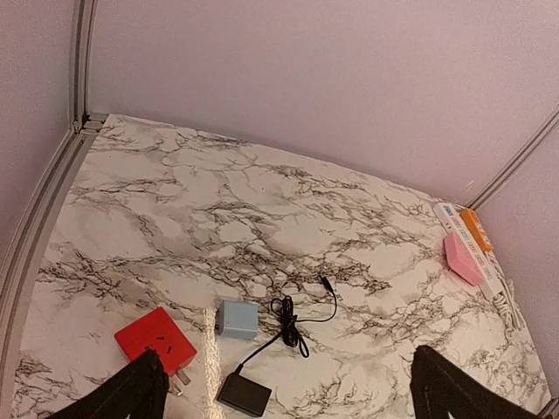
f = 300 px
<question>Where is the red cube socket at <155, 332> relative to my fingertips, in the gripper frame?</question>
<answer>12.4 cm to the left, 11.6 cm down, 11.6 cm forward</answer>
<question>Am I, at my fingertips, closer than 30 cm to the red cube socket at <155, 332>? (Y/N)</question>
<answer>Y</answer>
